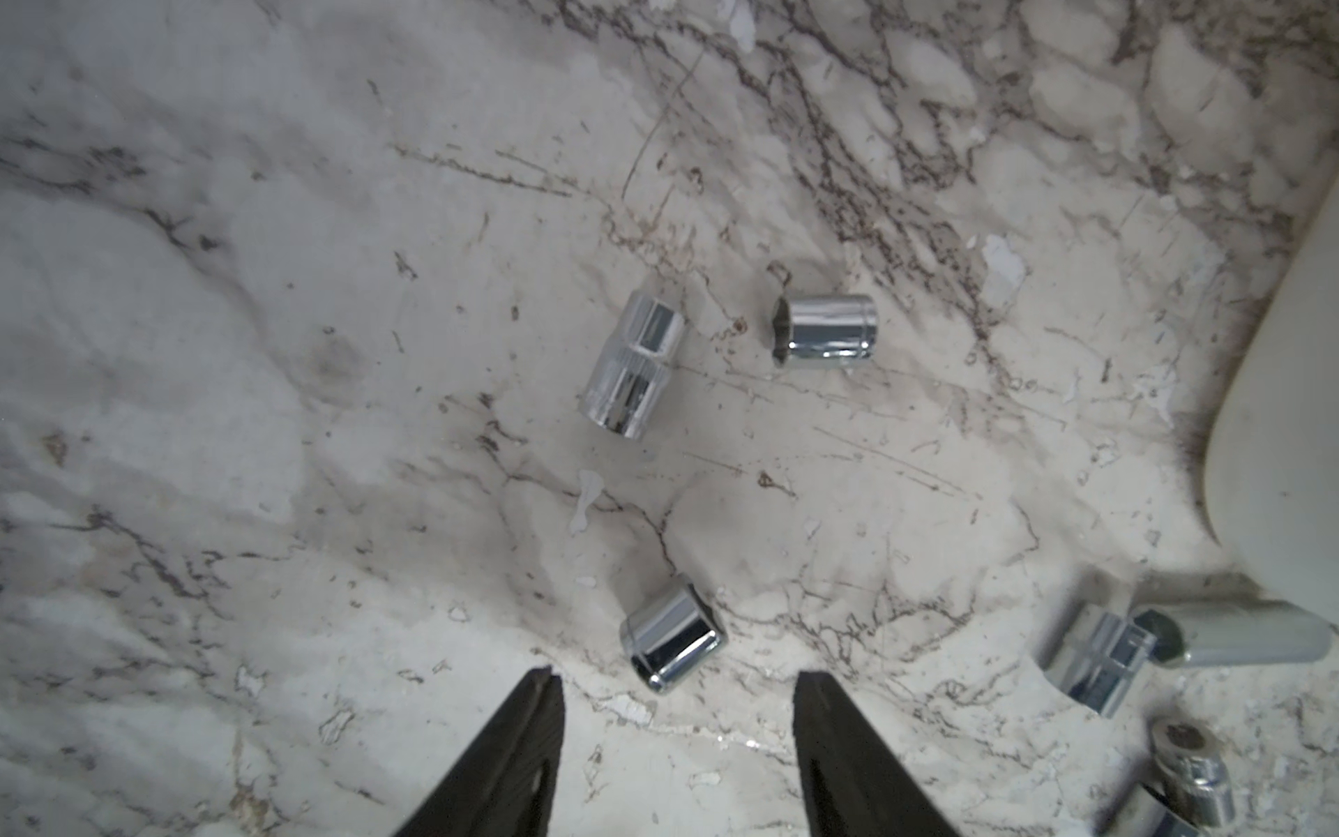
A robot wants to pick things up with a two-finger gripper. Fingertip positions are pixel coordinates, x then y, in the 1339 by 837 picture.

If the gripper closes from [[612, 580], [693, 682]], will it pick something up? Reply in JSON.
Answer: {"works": true}

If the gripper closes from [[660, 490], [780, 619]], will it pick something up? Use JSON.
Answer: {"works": false, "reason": "slips"}

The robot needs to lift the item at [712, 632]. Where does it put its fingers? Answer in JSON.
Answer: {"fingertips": [[619, 562], [715, 675]]}

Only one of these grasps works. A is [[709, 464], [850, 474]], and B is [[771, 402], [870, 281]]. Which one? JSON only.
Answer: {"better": "B", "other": "misses"}

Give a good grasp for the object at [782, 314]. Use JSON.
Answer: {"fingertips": [[810, 414], [815, 248]]}

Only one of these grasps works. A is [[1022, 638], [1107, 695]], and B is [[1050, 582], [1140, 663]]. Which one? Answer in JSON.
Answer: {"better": "A", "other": "blocked"}

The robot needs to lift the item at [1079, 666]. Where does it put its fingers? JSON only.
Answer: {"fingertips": [[1016, 748], [1144, 539]]}

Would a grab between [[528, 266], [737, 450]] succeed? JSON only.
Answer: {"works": true}

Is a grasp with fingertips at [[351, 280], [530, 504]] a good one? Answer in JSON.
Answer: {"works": false, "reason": "misses"}

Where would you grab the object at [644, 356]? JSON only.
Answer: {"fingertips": [[560, 325], [704, 399]]}

